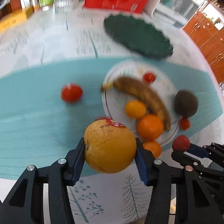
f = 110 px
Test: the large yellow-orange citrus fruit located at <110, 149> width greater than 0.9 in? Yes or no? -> Yes.
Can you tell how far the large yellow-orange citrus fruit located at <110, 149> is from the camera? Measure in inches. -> The large yellow-orange citrus fruit located at <110, 149> sits about 3.5 in away.
